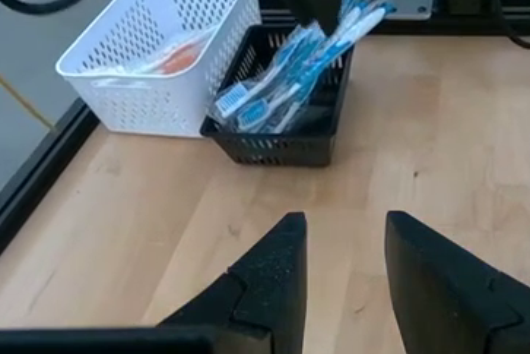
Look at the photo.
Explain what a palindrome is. A palindrome is a word or phrase that reads the same forwards and backwards.
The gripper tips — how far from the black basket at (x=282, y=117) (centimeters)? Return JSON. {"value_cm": 29.6}
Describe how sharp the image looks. Slightly soft and low-resolution
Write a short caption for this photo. Robot gripper facing two baskets
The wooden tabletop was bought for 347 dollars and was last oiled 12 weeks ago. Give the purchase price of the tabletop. 347 dollars
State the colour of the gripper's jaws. The gripper's jaws are black.
